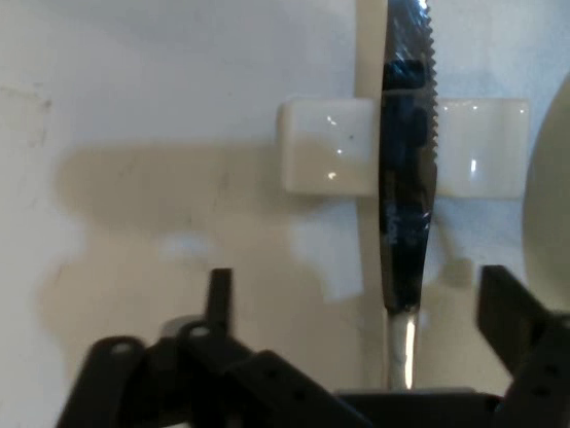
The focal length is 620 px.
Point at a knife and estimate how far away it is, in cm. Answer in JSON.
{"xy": [408, 118], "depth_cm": 18.8}
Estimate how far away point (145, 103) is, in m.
0.22
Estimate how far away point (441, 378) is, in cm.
21.6
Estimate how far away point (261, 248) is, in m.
0.22
